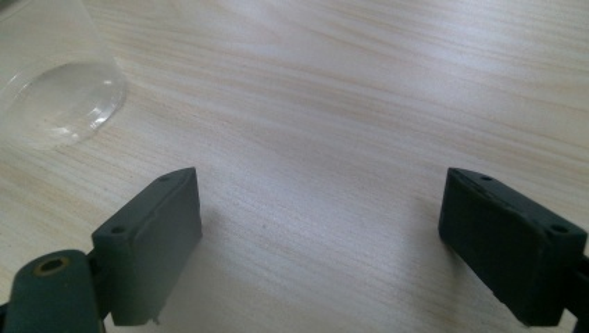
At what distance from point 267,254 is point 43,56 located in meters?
0.135

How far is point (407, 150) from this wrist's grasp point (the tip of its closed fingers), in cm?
3.8

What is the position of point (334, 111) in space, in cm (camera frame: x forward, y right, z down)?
(12.6, 1.7, -2.3)

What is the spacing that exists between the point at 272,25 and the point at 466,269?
136 mm

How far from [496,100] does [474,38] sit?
0.040 meters

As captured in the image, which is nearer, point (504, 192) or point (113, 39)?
point (504, 192)

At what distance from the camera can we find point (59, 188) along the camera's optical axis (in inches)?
4.32

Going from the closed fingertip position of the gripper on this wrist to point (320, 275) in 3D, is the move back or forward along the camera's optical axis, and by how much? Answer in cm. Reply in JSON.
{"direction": "back", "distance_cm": 1.7}

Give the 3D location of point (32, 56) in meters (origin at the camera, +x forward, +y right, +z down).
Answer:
(0.133, -0.116, -0.049)

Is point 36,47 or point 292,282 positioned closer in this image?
point 292,282

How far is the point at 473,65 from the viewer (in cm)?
13.9

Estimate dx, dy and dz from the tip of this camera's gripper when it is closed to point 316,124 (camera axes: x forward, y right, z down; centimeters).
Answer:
(1.1, 0.0, -2.4)

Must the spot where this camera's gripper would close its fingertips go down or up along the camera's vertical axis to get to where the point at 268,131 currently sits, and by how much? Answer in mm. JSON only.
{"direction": "up", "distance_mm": 21}

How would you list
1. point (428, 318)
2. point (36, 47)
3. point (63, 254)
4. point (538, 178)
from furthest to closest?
point (36, 47)
point (538, 178)
point (428, 318)
point (63, 254)

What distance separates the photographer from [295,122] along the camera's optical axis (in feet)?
0.405

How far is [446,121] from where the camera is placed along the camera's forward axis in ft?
0.406

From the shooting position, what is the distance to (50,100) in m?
0.126

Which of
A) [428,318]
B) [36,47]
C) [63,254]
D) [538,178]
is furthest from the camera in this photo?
[36,47]

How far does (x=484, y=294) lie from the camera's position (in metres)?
0.092

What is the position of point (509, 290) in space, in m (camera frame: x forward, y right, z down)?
(0.065, 0.047, 0.027)

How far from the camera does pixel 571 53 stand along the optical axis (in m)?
0.143

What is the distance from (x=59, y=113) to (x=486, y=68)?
18.8 cm

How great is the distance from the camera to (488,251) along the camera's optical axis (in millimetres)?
71

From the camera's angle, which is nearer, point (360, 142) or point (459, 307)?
point (459, 307)

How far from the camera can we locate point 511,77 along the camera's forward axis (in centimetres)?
13.6

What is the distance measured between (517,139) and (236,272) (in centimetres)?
11.9

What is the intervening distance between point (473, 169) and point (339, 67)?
0.232 ft
